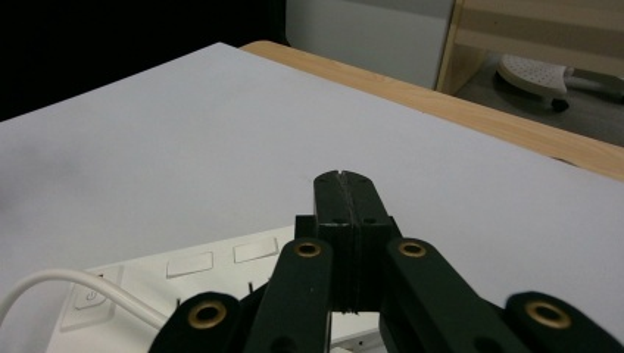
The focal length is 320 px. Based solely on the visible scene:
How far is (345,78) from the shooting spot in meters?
0.498

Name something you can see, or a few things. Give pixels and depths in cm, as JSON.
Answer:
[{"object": "power strip", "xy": [199, 265], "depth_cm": 20.8}]

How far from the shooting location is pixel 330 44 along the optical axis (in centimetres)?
157.3

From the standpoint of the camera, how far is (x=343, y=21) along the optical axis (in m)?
1.469

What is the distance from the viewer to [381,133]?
35.3 centimetres

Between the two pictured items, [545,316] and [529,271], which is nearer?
[545,316]

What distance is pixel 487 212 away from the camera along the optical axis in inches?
10.38

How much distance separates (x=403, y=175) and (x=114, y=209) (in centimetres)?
26.5

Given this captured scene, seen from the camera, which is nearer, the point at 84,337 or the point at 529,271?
the point at 84,337

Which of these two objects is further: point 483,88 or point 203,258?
point 483,88

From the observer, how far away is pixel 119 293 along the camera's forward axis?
163mm

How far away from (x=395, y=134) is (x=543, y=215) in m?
0.155

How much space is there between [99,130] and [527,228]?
0.456 m

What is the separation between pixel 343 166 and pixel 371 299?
238 mm

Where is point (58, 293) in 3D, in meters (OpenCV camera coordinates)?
(-0.180, 0.083, 0.225)

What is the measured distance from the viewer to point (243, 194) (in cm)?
29.1

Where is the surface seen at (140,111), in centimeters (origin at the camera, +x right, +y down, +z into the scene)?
(-22.2, -8.5, 41.3)

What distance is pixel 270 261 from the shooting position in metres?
0.209
